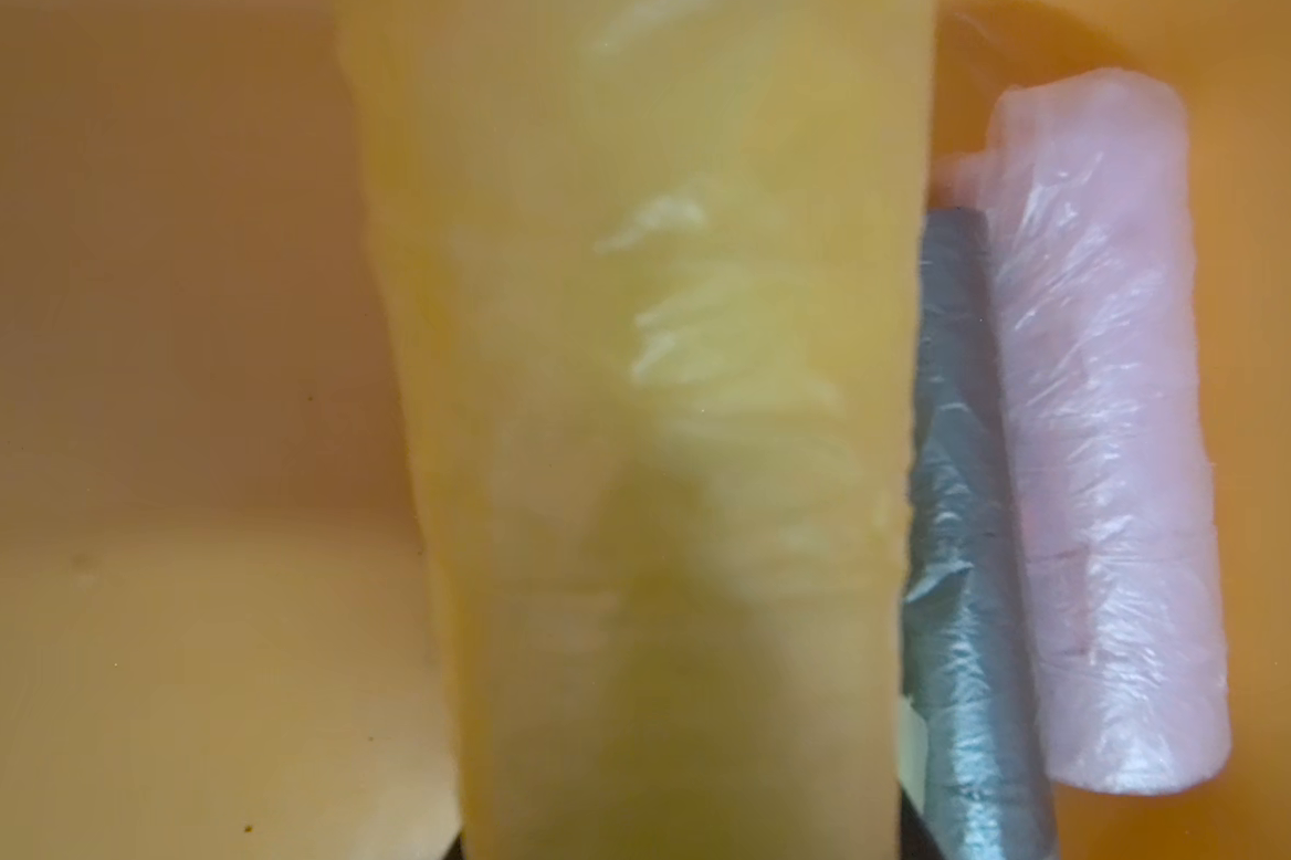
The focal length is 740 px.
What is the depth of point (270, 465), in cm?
14.0
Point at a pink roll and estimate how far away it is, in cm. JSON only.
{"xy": [1071, 182], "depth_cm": 14.9}
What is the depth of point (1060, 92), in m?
0.151
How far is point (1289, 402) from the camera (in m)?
0.153
